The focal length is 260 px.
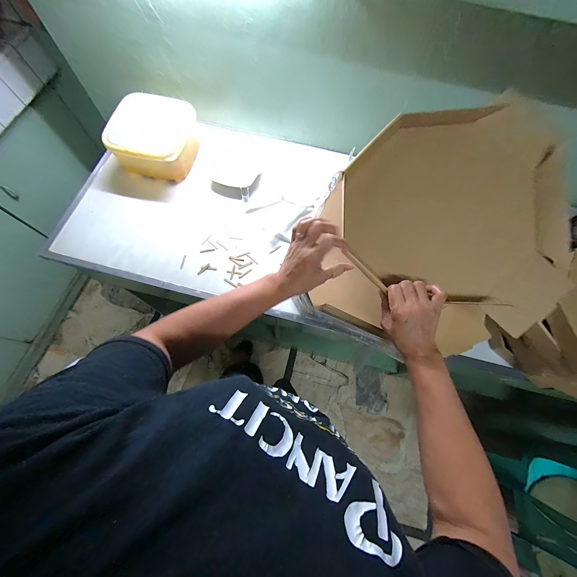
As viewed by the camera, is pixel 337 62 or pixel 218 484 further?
pixel 337 62

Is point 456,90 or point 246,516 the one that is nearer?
point 246,516

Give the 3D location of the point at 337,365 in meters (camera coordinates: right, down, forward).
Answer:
(0.242, 0.378, 1.286)

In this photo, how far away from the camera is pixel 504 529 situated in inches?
10.81

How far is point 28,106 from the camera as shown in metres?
0.921

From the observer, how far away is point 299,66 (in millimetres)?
655

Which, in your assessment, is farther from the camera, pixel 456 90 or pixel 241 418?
pixel 456 90

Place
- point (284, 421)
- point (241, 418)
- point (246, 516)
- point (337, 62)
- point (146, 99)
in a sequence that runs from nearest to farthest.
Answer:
point (246, 516), point (241, 418), point (284, 421), point (337, 62), point (146, 99)

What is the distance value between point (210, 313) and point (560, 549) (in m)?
1.032

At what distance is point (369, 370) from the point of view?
125.6 centimetres

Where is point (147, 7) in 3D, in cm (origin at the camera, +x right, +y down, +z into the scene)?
(-32.5, -64.9, 60.4)

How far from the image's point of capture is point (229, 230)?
2.392ft

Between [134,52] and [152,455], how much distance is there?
3.268 feet

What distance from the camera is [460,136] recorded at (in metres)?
0.439

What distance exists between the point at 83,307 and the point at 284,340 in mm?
1046

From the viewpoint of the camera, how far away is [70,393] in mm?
205

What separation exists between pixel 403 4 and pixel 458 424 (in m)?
0.783

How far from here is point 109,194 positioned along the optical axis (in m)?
0.745

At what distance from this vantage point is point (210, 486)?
6.76 inches

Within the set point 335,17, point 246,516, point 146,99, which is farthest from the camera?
point 146,99

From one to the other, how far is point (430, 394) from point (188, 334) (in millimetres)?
347

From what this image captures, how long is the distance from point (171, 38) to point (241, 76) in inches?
7.29

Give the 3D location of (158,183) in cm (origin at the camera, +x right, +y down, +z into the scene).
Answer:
(-38.1, -30.7, 76.6)
